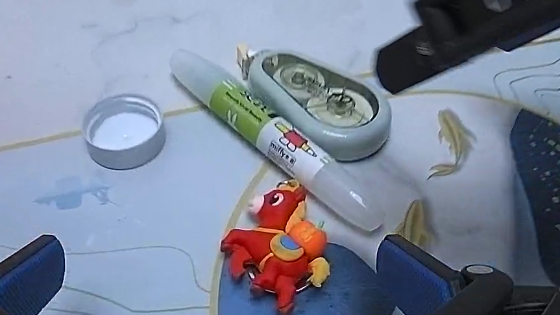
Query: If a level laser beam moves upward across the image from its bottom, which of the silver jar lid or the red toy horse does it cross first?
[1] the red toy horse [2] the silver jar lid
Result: 1
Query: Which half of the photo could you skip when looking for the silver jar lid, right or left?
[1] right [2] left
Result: 1
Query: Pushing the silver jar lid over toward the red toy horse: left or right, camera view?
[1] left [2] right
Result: 2
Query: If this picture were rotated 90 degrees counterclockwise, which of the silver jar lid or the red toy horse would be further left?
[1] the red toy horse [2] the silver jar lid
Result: 2
